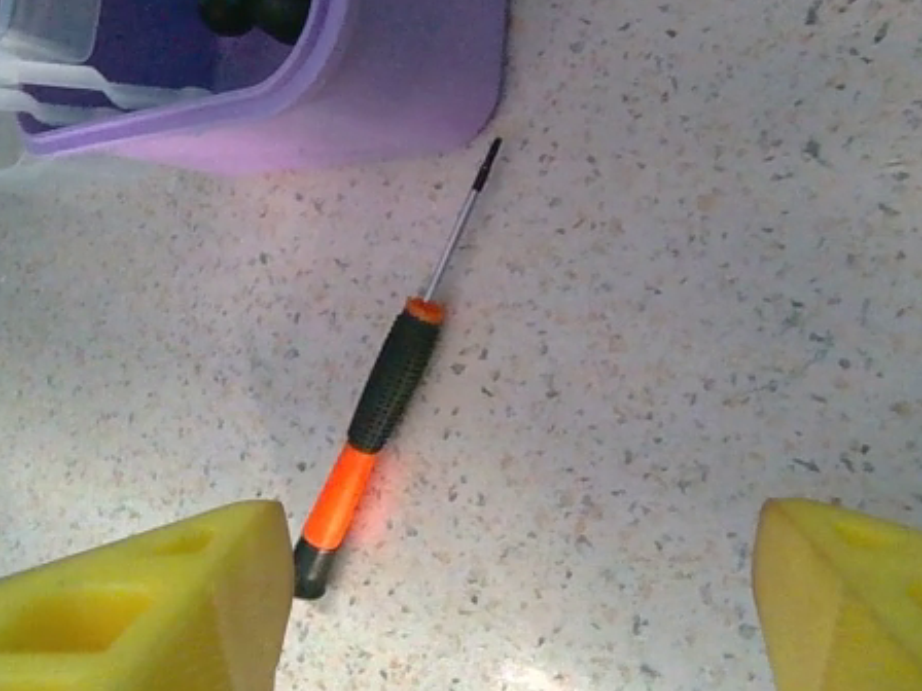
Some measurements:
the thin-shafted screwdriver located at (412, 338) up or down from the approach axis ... down
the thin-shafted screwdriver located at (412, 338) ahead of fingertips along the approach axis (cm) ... 12.1
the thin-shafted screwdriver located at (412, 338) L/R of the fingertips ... left
